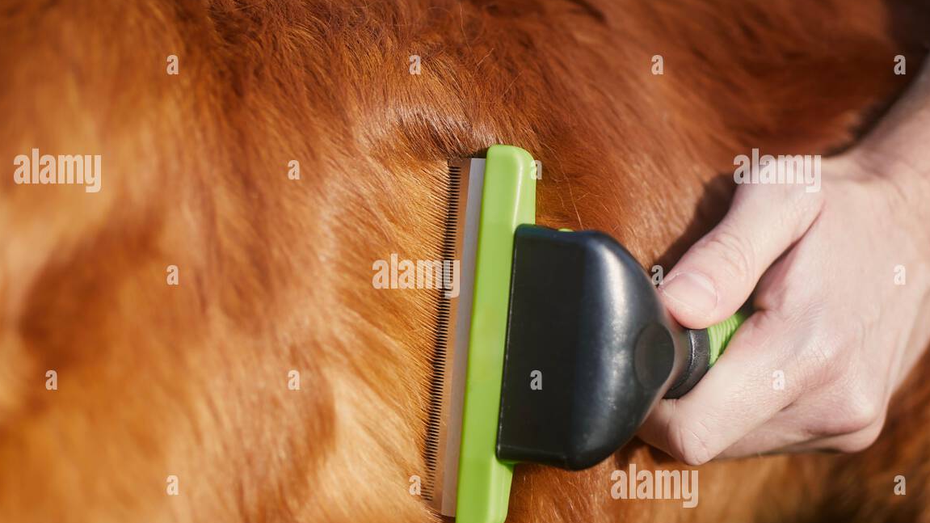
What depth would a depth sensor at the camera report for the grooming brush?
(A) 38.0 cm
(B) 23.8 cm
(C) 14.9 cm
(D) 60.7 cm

A

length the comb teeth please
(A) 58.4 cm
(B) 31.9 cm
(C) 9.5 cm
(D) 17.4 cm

C

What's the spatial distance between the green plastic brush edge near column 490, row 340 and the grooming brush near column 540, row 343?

1.4 cm

